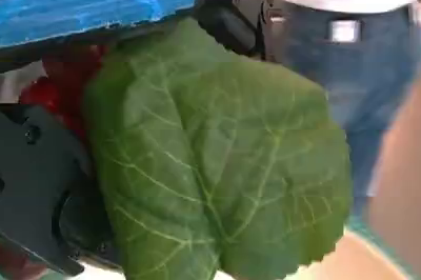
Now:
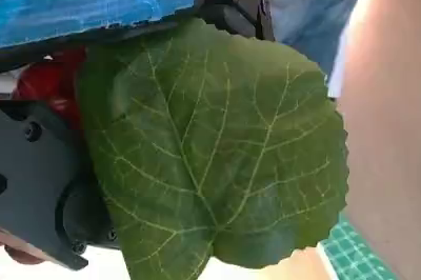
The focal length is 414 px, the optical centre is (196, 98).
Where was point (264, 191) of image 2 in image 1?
moved
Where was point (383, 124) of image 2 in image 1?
[420, 228]
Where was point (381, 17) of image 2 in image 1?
[412, 119]
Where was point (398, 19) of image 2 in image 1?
out of view
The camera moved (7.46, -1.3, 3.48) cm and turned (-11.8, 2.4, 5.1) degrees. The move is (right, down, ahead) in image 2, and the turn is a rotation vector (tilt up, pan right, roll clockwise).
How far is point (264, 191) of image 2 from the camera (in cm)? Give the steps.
Match in image 1: it moved, so can't triangulate
Estimated depth: about 8.3 cm
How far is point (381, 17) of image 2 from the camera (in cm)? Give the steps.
Match in image 1: (412, 119)
Lens distortion: small
Without the rotation = (412, 119) rotated by (11.8, -2.4, -5.1) degrees = (391, 15)
Shift in x = 391 - 381 = 10 px
Pixels from centre = 391 - 196 = 195 px
Depth = (focal length * move right - pixels from centre * move ahead) / shift = (414 * 7.46 - 195 * 3.48) / 10 = (3088.44 - 678.6) / 10 = 2409.84 / 10 = 241.0 cm
